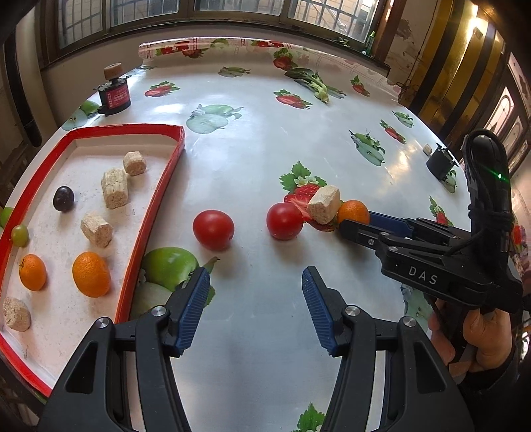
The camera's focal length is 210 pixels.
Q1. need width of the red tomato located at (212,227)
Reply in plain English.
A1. Best guess: 33 mm.

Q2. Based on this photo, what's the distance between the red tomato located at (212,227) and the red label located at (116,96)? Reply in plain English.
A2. About 318 mm apart.

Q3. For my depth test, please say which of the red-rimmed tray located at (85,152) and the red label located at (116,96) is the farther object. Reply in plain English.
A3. My answer is the red label.

